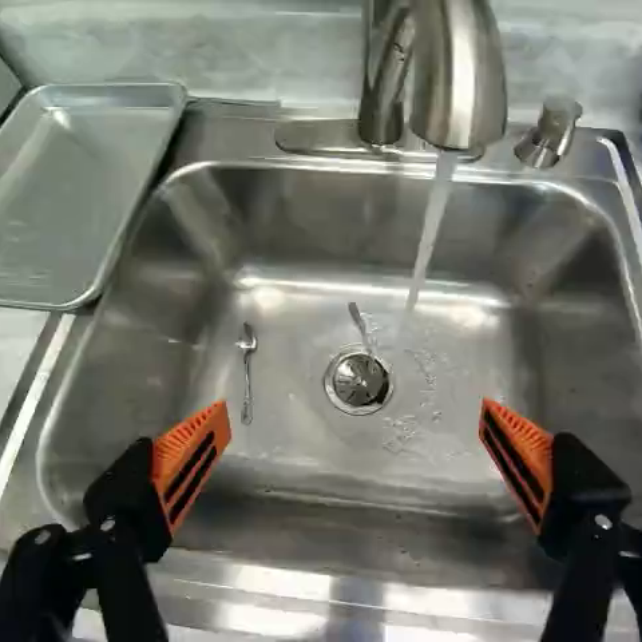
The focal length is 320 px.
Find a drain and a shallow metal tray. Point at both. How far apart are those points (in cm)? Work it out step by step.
Drain: at (359, 387), depth ≈ 51.5 cm
Shallow metal tray: at (28, 230), depth ≈ 35.8 cm
Offset in the image plane ≈ 43.4 cm
Depth offset = 51.5 - 35.8 = 15.7 cm
Distance = sqrt(offset in the image plane^2 + depth offset^2) = sqrt(43.4^2 + 15.7^2) = 46.2 cm
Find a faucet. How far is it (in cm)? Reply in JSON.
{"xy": [451, 39], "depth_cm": 15.5}
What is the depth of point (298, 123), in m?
0.41
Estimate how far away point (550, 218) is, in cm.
39.6
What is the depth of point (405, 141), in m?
0.39
